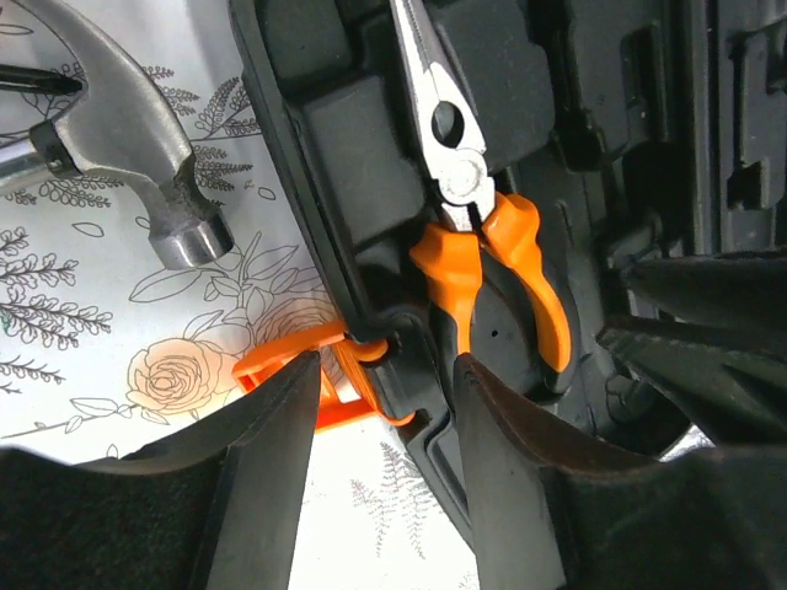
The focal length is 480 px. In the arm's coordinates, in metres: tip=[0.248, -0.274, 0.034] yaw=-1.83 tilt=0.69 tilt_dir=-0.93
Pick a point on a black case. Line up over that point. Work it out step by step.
Black case: at (632, 116)
Going straight down, the gripper lands at: (384, 361)
Gap right in the picture ≈ 0.095 m
Gap up in the picture ≈ 0.074 m
Picture right, in the arm's axes = (cos(yaw), sin(yaw)) = (cos(-1.83), sin(-1.83)) = (-0.256, -0.967)
Picture up, in the arm's axes = (-sin(yaw), cos(yaw)) = (0.967, -0.256)
Move = gap right × picture right + gap up × picture up = 0.095 × (-0.256, -0.967) + 0.074 × (0.967, -0.256) = (0.047, -0.111) m
Goal = tip + move = (0.248, -0.274) + (0.047, -0.111) = (0.295, -0.385) m
Length of the move = √(0.047² + (-0.111)²) = 0.121 m
Lined up before moving (within 0.02 m)? 0.121 ≥ 0.02, so no
